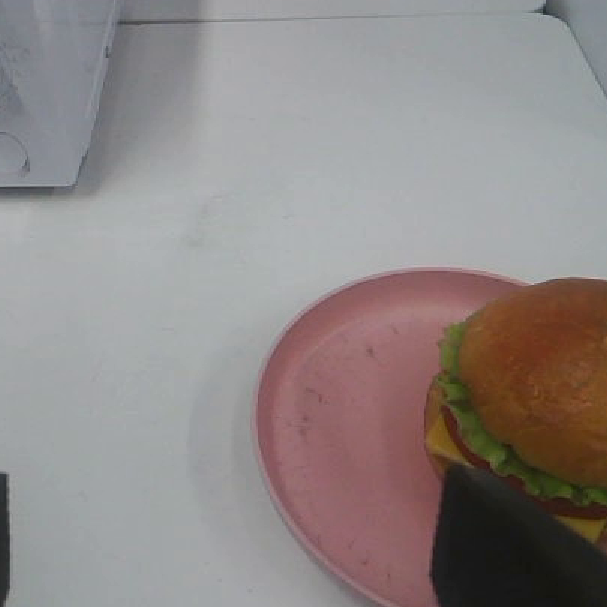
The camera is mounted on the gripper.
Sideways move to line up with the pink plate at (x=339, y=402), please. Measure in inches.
2.8 in right
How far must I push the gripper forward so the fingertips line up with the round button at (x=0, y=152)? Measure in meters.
~0.414 m
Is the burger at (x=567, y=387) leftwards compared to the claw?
nope
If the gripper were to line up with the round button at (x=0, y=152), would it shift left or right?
left
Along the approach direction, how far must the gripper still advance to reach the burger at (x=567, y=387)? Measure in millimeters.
~168 mm
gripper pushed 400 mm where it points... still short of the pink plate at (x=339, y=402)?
nope
